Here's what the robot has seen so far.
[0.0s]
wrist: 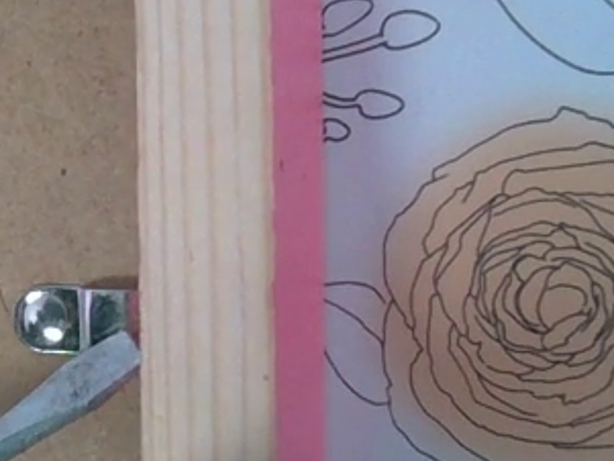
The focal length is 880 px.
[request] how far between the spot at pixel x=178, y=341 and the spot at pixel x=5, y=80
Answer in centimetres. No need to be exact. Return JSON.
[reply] {"result_cm": 4}
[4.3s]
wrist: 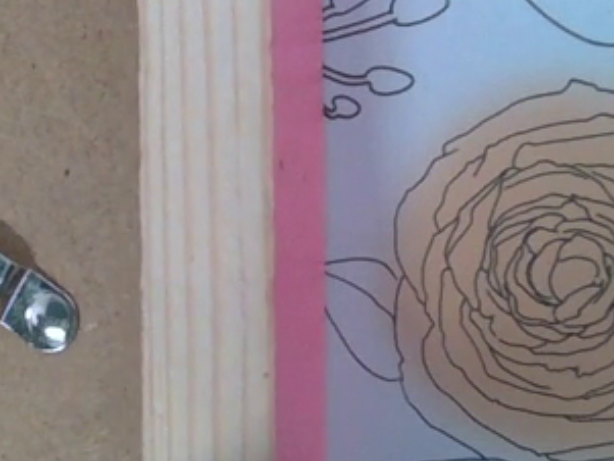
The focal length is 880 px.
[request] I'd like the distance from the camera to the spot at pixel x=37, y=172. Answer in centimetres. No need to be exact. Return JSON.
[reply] {"result_cm": 10}
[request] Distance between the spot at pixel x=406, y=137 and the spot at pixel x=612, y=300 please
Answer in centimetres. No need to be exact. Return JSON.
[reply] {"result_cm": 3}
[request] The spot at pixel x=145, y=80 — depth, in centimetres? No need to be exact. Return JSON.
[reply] {"result_cm": 9}
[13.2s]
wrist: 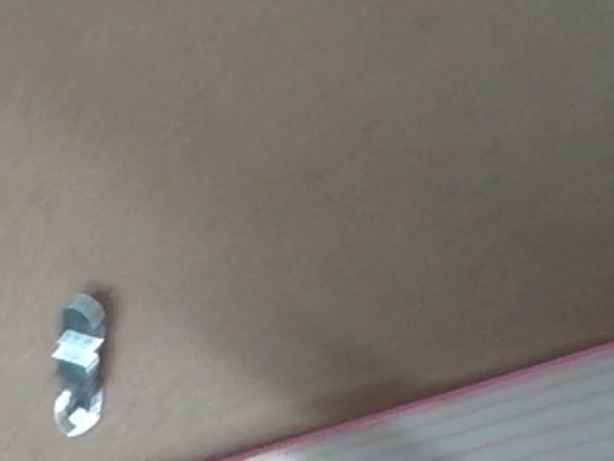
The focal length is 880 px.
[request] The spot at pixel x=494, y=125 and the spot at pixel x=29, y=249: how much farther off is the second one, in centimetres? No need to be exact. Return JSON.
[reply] {"result_cm": 3}
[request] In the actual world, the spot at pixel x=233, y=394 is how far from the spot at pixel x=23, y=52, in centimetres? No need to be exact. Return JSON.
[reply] {"result_cm": 7}
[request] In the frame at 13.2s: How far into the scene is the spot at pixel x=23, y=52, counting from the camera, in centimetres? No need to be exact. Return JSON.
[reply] {"result_cm": 16}
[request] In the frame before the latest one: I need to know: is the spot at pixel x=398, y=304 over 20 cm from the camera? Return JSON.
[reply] {"result": false}
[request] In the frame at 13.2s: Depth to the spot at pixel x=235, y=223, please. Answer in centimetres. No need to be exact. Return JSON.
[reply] {"result_cm": 14}
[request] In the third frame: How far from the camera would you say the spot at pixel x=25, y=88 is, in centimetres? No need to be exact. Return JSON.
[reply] {"result_cm": 16}
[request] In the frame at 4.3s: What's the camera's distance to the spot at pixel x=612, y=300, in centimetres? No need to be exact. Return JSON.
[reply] {"result_cm": 9}
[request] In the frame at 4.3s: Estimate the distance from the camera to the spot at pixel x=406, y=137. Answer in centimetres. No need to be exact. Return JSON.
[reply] {"result_cm": 10}
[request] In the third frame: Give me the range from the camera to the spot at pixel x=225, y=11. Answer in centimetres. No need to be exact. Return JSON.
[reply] {"result_cm": 14}
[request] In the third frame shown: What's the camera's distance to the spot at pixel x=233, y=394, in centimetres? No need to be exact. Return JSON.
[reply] {"result_cm": 14}
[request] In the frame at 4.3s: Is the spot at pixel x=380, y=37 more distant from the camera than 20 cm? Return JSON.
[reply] {"result": false}
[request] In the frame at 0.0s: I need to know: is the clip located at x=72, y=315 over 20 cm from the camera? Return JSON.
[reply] {"result": false}
